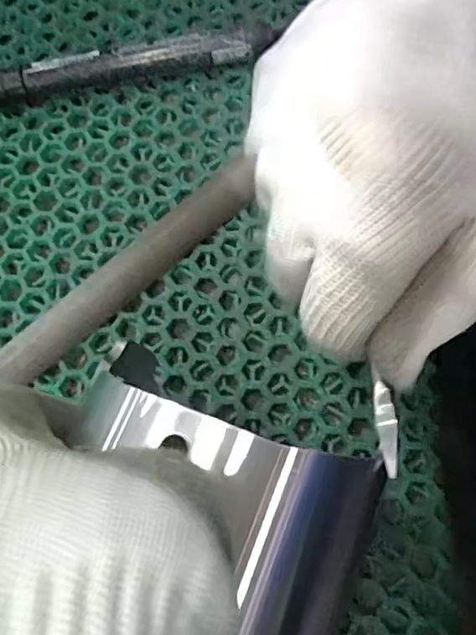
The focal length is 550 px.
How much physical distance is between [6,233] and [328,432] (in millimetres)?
164

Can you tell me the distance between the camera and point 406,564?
19.4 cm

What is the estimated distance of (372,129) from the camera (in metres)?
0.123

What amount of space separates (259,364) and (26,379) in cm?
9.3

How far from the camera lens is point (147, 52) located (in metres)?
0.250

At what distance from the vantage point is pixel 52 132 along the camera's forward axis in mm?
265

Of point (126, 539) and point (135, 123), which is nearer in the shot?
point (126, 539)

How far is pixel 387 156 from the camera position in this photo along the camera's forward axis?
0.394ft

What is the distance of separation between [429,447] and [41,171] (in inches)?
8.12

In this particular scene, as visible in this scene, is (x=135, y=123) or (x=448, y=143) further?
(x=135, y=123)

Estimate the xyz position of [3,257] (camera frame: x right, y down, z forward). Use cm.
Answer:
(-10.0, -2.6, 25.1)

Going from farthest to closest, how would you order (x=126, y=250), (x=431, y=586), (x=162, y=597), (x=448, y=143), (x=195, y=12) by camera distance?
(x=195, y=12) → (x=126, y=250) → (x=431, y=586) → (x=448, y=143) → (x=162, y=597)

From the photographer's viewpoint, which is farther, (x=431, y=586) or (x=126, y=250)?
(x=126, y=250)

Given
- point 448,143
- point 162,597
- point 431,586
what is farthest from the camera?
point 431,586

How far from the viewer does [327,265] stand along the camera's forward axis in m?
0.133

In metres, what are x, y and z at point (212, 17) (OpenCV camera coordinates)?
(-0.011, -0.147, 0.270)

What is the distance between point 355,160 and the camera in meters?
0.123

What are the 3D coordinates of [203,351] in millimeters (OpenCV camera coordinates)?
(-13, 14, 227)

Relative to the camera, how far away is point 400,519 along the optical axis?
0.198m

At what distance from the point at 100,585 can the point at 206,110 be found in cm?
21.8

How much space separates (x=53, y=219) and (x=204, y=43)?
0.104 m

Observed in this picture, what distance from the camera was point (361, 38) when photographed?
0.136 m

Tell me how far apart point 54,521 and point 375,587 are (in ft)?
0.457
